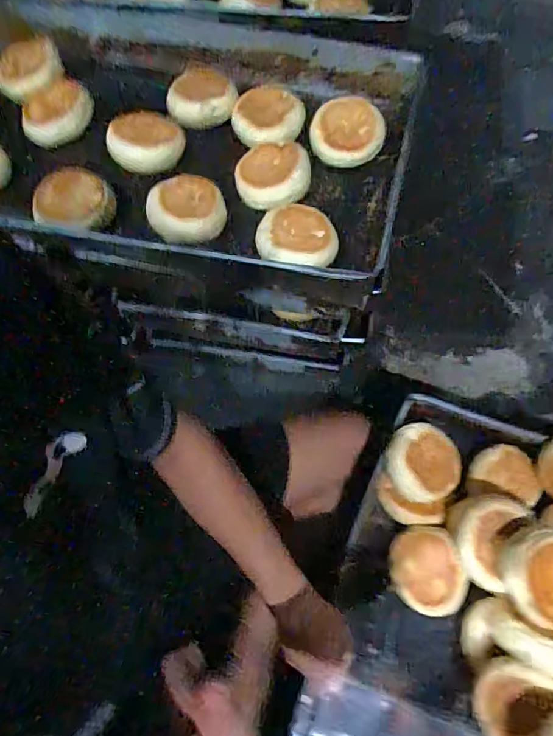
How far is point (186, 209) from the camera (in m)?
0.571
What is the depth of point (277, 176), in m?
0.598
